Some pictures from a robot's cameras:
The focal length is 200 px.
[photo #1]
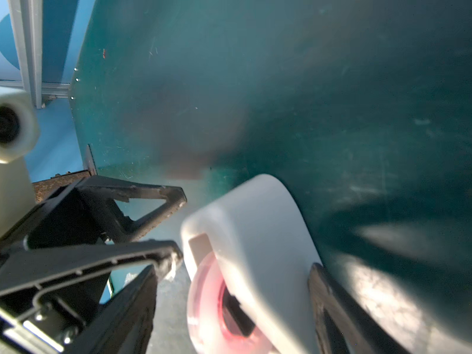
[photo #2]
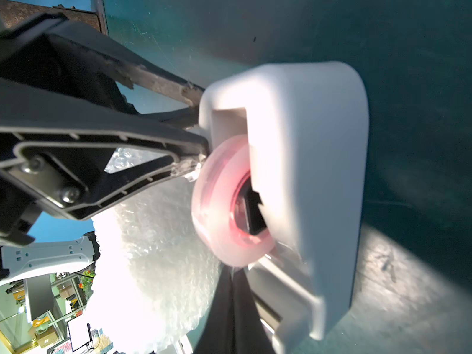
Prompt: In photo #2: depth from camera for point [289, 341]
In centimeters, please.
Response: 8.8

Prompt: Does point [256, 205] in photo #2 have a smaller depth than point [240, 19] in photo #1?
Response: Yes.

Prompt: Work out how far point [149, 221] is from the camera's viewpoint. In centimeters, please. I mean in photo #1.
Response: 15.7

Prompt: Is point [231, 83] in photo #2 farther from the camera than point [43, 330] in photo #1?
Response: No.

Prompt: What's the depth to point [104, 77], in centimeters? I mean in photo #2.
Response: 10.1

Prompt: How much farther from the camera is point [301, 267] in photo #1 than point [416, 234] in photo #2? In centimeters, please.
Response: 2.1

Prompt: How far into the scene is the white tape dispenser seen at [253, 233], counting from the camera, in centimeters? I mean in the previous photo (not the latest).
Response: 9.2

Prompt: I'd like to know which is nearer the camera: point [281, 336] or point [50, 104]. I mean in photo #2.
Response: point [50, 104]

